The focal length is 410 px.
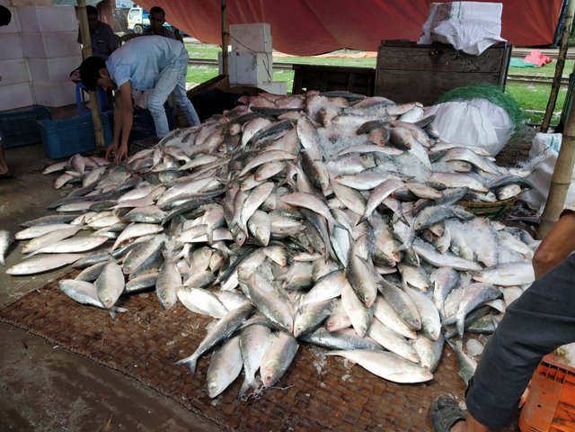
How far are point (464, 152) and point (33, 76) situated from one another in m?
8.17

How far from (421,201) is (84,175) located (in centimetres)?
425

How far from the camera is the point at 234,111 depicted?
16.9 feet

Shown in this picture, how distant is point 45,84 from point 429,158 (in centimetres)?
768

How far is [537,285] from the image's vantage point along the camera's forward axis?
58.9 inches

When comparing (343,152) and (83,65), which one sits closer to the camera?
(343,152)

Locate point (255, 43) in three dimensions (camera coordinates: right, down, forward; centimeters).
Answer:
(-68, -365, 859)

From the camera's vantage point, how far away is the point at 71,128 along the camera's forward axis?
20.0ft

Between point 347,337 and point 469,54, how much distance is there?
5.06m

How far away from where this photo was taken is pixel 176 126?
773 centimetres

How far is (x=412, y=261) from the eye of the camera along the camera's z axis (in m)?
3.01

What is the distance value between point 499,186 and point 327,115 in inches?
68.1

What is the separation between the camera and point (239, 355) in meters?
2.50

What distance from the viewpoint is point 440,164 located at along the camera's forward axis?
3.85 m

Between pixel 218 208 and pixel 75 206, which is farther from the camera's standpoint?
pixel 75 206

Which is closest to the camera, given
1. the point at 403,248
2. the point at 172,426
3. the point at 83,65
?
the point at 172,426

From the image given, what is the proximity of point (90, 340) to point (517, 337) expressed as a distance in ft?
8.20

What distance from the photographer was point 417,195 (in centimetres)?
330

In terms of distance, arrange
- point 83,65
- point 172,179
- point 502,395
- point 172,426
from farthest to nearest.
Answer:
point 83,65, point 172,179, point 172,426, point 502,395

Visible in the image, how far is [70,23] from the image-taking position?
26.4 ft

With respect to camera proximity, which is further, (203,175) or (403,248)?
(203,175)

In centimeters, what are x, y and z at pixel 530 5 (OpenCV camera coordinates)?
(490, -423, 818)

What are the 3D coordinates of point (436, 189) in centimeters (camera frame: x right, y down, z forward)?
(124, -22, 339)
